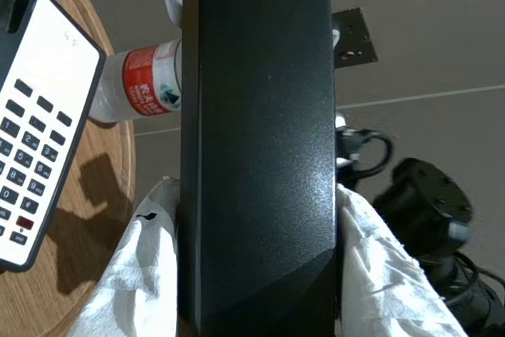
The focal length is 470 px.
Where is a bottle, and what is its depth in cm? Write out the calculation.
Position in the image: (138, 91)
Opposite edges: (129, 51), (141, 117)
Size in the image = sqrt((141 - 129)^2 + (117 - 51)^2) = 67 px
True size ≈ 6.0 cm
Distance = focal length * true size / size in the image = 470 * 6.0 / 67 = 42.1 cm
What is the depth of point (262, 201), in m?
0.094
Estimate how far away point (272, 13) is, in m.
0.097
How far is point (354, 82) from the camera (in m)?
0.923
